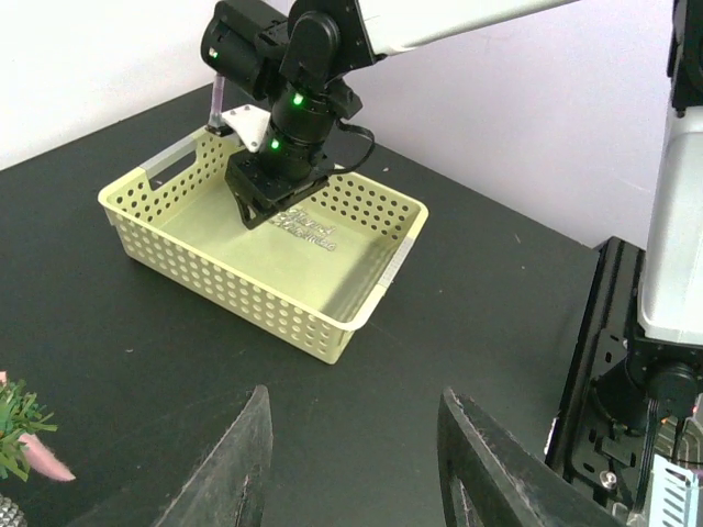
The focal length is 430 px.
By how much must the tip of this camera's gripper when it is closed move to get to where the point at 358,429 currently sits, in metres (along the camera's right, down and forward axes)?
(0.004, 0.119, 0.301)

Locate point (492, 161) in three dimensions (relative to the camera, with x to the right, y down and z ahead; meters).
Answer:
(0.226, -0.169, 0.695)

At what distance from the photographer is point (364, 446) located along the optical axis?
1.272 ft

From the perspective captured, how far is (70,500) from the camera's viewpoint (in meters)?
0.32

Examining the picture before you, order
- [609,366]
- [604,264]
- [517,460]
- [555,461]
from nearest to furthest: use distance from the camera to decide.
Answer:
[517,460] < [555,461] < [609,366] < [604,264]

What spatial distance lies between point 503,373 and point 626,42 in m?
0.43

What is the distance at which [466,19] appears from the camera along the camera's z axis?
270mm

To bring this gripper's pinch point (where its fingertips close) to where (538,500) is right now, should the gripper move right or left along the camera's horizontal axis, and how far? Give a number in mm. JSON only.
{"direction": "right", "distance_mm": 22}

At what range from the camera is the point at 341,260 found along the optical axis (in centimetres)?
53.1

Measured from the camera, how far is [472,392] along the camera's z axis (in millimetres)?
442

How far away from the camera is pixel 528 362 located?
1.575 feet

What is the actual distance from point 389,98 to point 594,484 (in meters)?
0.61

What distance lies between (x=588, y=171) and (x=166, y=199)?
1.922ft

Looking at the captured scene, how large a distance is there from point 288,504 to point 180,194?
369 millimetres

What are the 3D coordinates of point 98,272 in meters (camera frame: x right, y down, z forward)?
(-0.274, 0.008, 0.458)

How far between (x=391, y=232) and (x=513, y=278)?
0.17 m

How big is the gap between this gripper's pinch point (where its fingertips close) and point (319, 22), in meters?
0.28

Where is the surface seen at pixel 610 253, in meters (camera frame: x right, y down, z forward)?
(0.380, -0.019, 0.631)

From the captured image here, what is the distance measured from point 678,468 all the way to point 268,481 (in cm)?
40.1

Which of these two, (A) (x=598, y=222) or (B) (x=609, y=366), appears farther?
(A) (x=598, y=222)

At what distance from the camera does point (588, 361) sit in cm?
48.7

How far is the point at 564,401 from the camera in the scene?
0.45 metres

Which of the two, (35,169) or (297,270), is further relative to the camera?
(35,169)

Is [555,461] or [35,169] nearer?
[555,461]

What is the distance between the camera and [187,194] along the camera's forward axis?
53.6 cm

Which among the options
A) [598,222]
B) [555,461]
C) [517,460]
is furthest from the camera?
[598,222]

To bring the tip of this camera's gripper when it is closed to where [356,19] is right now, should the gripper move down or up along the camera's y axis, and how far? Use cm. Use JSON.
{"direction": "up", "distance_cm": 19.7}
